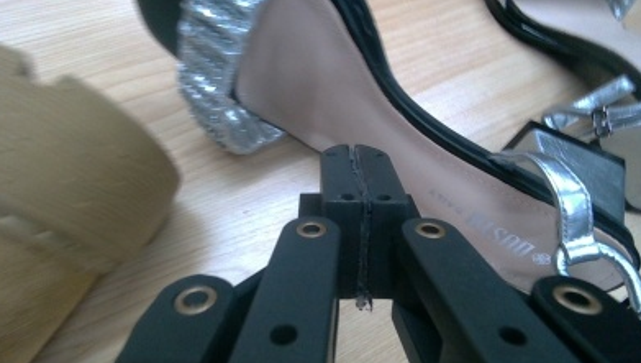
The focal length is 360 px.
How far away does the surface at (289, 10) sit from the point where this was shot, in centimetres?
13.9 centimetres
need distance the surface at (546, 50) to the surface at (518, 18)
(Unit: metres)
0.030 metres
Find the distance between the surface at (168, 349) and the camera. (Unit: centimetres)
5.1 centimetres
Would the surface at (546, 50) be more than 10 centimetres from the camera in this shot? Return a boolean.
true
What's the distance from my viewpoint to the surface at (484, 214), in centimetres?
14.5 centimetres
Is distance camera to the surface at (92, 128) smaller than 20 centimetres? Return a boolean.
true
